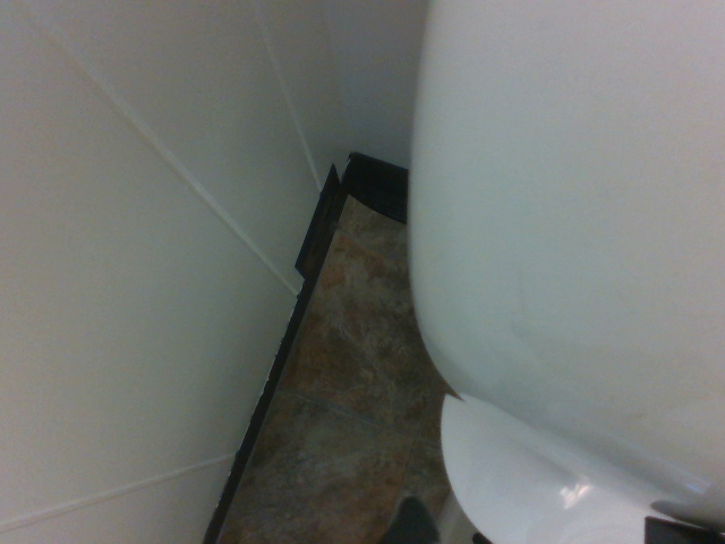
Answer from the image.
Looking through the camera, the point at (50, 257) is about 0.272 m away.
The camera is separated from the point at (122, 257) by 0.331 m.
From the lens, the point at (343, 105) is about 0.656 m away.
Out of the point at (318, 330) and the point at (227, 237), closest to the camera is the point at (227, 237).
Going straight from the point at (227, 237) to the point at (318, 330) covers 0.401 m.
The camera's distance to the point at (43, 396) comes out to 0.303 m.
